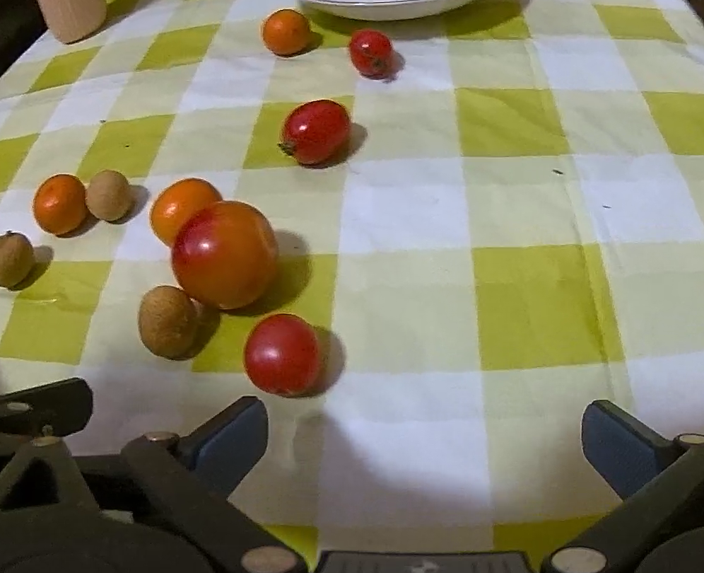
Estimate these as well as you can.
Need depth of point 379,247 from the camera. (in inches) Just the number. 8.9
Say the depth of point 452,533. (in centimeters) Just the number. 15.5
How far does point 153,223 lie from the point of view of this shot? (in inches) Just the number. 8.9
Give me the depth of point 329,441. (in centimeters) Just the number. 17.9
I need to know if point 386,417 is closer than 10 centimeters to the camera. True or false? false
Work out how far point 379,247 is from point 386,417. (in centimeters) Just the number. 7.6
